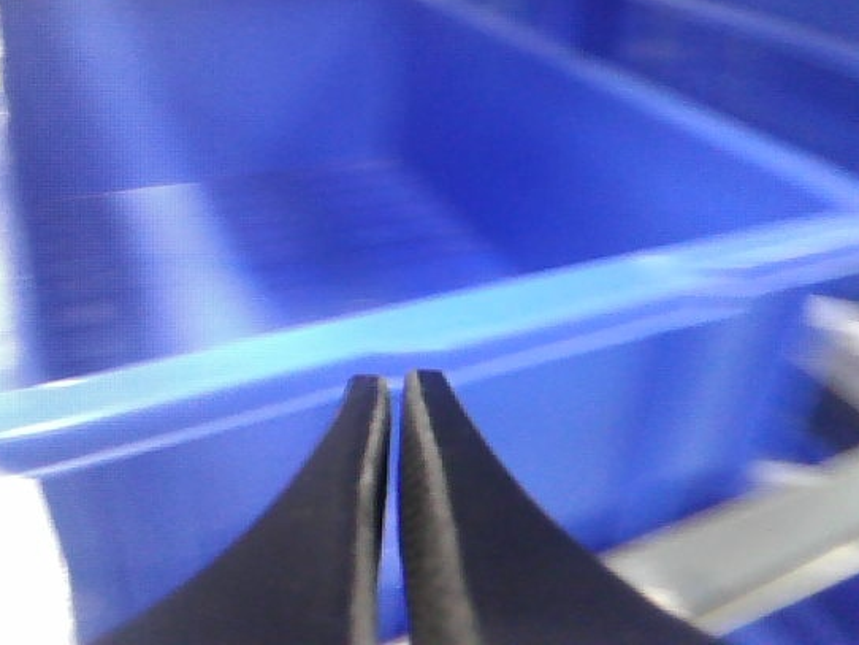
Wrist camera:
How far past the fingertips, in the pointing direction, is the smooth-walled open blue bin at x=574, y=298?
Options: 21.8 centimetres | 12.0 centimetres
12.0 centimetres
Estimate how far the smooth-walled open blue bin at x=574, y=298 sits to the left or right of the gripper tips.
Options: left: 5.7 centimetres | right: 5.7 centimetres
right: 5.7 centimetres
